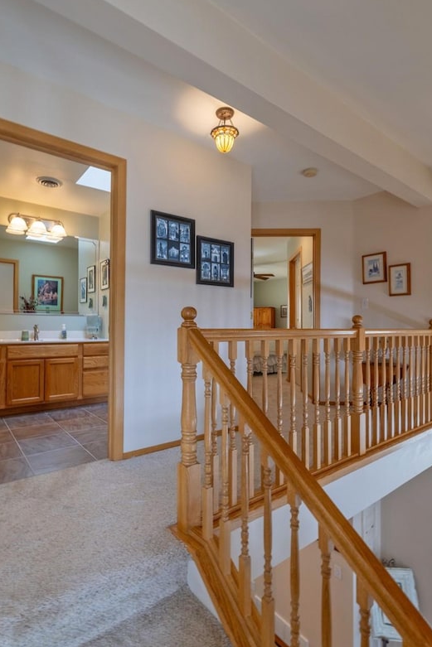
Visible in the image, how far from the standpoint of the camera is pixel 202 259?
286 centimetres

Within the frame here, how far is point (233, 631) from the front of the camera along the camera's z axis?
1.23 meters

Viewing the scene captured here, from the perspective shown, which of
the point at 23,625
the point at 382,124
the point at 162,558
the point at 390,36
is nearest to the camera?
the point at 23,625

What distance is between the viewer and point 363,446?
2426mm

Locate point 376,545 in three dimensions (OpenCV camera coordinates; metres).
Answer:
(1.77, 2.45, 3.85)

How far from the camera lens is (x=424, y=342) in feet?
10.5

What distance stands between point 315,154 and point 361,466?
257 cm

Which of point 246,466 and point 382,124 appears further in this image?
point 382,124

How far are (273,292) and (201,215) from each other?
796cm

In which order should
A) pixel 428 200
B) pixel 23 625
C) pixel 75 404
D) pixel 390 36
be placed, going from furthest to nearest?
1. pixel 75 404
2. pixel 428 200
3. pixel 390 36
4. pixel 23 625

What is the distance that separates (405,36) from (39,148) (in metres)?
2.08

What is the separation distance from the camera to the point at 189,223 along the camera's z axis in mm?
2773

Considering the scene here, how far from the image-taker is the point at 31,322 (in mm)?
4515

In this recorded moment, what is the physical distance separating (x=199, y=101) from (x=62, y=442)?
2773mm

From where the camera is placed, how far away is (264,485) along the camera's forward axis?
123 centimetres

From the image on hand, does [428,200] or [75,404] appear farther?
[75,404]

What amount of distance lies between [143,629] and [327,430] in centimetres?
139

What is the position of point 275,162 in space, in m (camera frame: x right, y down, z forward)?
(0.55, -1.49, 3.22)

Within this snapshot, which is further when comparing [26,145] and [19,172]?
[19,172]

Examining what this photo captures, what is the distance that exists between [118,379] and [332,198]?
3.30 meters

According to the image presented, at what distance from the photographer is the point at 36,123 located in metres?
2.07

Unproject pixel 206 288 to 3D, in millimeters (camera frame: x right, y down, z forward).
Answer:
(-86, -292, 2909)

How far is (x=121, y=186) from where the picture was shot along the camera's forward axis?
2.42 meters
